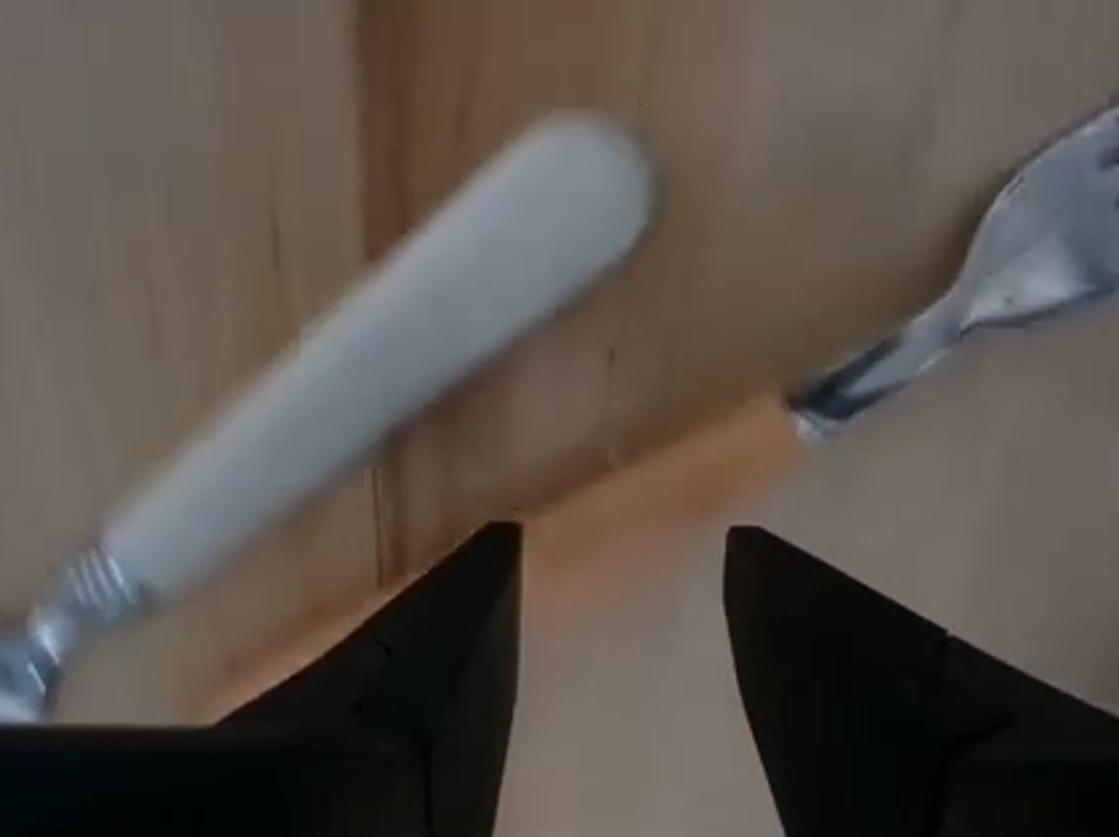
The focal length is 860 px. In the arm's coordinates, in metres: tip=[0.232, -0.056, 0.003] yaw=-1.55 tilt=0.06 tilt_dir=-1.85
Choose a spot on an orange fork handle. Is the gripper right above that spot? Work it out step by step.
Orange fork handle: pixel (633, 490)
Spot straight below the gripper: (627, 524)
Error right in the picture ≈ 0.001 m
Error up in the picture ≈ 0.005 m
Picture right, in the arm's axes = (cos(yaw), sin(yaw)) = (cos(-1.55), sin(-1.55)) = (0.021, -1.000)
Picture up, in the arm's axes = (-sin(yaw), cos(yaw)) = (1.000, 0.021)
Move = error right × picture right + error up × picture up = 0.001 × (0.021, -1.000) + 0.005 × (1.000, 0.021) = (0.005, -0.001) m
Goal = tip + move = (0.232, -0.056) + (0.005, -0.001) = (0.237, -0.057) m
Length of the move = √(0.005² + (-0.001)²) = 0.005 m
Lined up (within 0.02 m)? 0.005 < 0.02, so yes
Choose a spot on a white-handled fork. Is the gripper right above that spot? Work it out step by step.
White-handled fork: pixel (370, 360)
Spot straight below the gripper: (627, 524)
Error right in the picture ≈ -0.032 m
Error up in the picture ≈ 0.027 m
Picture right, in the arm's axes = (cos(yaw), sin(yaw)) = (cos(-1.55), sin(-1.55)) = (0.021, -1.000)
Picture up, in the arm's axes = (-sin(yaw), cos(yaw)) = (1.000, 0.021)
Move = error right × picture right + error up × picture up = -0.032 × (0.021, -1.000) + 0.027 × (1.000, 0.021) = (0.026, 0.033) m
Goal = tip + move = (0.232, -0.056) + (0.026, 0.033) = (0.258, -0.023) m
Length of the move = √(0.026² + 0.033²) = 0.042 m
Lined up (within 0.02 m)? 0.042 ≥ 0.02, so no
